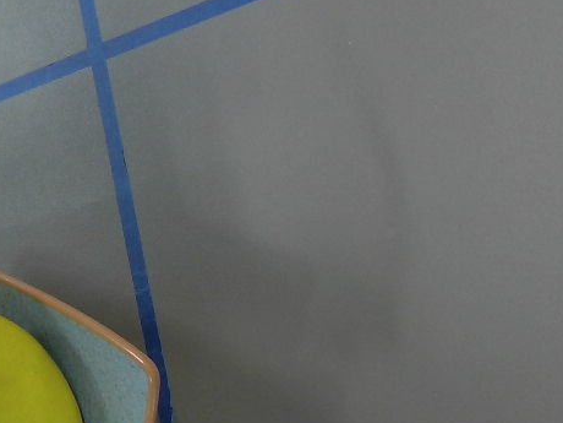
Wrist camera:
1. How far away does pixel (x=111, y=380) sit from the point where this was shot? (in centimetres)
Approx. 26.0 centimetres.
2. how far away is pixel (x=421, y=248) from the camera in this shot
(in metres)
Approx. 0.267 metres.
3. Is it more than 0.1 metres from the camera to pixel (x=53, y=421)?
Yep.
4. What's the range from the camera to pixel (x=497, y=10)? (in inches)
Approx. 10.2 inches.
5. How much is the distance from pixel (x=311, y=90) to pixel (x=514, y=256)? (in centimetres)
Approx. 12.6 centimetres.
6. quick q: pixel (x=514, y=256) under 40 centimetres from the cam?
Yep.
